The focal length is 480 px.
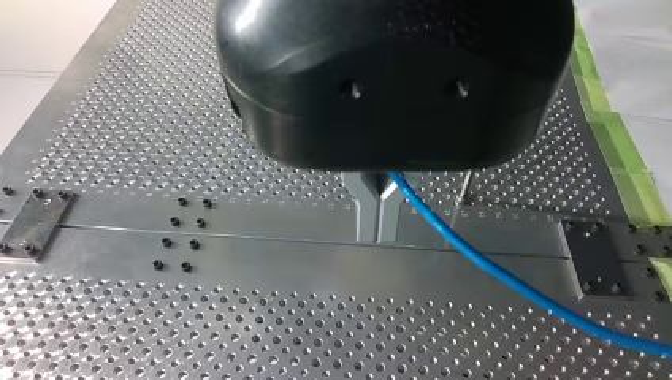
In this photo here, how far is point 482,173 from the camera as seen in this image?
2.032ft

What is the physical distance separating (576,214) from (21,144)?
711 millimetres

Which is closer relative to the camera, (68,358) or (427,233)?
(68,358)

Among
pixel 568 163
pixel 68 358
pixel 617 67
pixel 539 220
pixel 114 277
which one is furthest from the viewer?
pixel 617 67

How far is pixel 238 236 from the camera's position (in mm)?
545

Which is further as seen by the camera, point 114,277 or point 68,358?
point 114,277

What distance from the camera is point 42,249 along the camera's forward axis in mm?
526

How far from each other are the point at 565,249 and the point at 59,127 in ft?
2.183

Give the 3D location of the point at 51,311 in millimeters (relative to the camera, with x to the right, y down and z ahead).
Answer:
(-289, 106, 481)

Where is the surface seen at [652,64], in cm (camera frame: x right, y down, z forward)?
(51.8, -23.5, 80.4)

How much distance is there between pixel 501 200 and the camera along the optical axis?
0.589 m

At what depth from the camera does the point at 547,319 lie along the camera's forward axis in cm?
48.6

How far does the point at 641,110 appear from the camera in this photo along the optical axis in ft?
2.339

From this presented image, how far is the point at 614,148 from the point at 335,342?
1.539 feet

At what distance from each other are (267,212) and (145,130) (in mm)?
231

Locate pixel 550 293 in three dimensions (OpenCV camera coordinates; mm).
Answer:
(219, 93, 506)

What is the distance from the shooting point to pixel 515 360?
45.7cm

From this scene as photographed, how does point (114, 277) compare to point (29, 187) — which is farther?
point (29, 187)

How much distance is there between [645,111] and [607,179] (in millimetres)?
178

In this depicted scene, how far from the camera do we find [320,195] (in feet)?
1.931

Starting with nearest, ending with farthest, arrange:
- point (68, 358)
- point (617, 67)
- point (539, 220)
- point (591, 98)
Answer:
point (68, 358) < point (539, 220) < point (591, 98) < point (617, 67)

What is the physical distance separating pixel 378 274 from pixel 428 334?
3.25 inches

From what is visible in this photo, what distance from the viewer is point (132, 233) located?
1.790 feet
